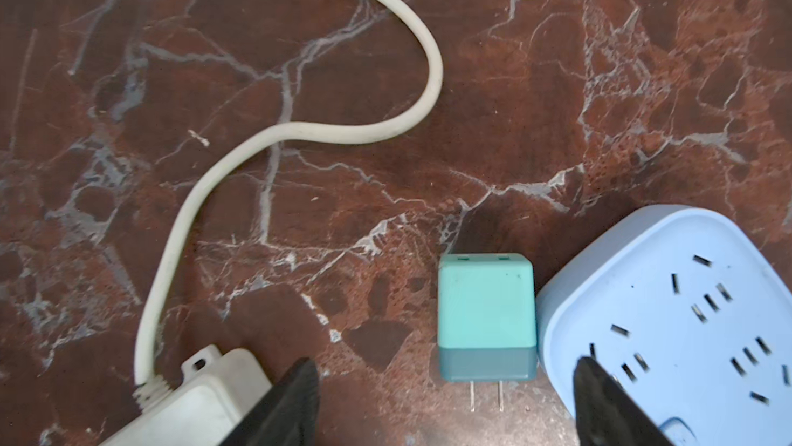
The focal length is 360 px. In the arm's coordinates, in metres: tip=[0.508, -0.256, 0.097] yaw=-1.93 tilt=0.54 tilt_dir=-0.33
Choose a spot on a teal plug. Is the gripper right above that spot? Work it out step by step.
Teal plug: at (486, 316)
Where the gripper would land: (445, 315)
Offset right in the picture: about 0.017 m
Offset up in the picture: about 0.000 m
Picture right, in the arm's axes = (cos(yaw), sin(yaw)) = (cos(-1.93), sin(-1.93)) = (-0.352, -0.936)
Picture up, in the arm's axes = (-sin(yaw), cos(yaw)) = (0.936, -0.352)
Move = offset right * picture right + offset up * picture up = 0.017 * (-0.352, -0.936) + 0.000 * (0.936, -0.352) = (-0.006, -0.016) m
New position = tip + move = (0.508, -0.256) + (-0.006, -0.016) = (0.502, -0.272) m
Length of the move = sqrt((-0.006)^2 + (-0.016)^2) = 0.017 m
Lined up (within 0.02 m)? 0.017 < 0.02, so yes
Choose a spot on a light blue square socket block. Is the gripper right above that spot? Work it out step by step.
Light blue square socket block: at (682, 326)
Where the gripper would land: (445, 315)
Offset right in the picture: about 0.095 m
Offset up in the picture: about -0.003 m
Picture right, in the arm's axes = (cos(yaw), sin(yaw)) = (cos(-1.93), sin(-1.93)) = (-0.352, -0.936)
Picture up, in the arm's axes = (-sin(yaw), cos(yaw)) = (0.936, -0.352)
Move = offset right * picture right + offset up * picture up = 0.095 * (-0.352, -0.936) + (-0.003) * (0.936, -0.352) = (-0.036, -0.088) m
New position = tip + move = (0.508, -0.256) + (-0.036, -0.088) = (0.472, -0.344) m
Length of the move = sqrt((-0.036)^2 + (-0.088)^2) = 0.095 m
Lined up (within 0.02 m)? 0.095 >= 0.02, so no
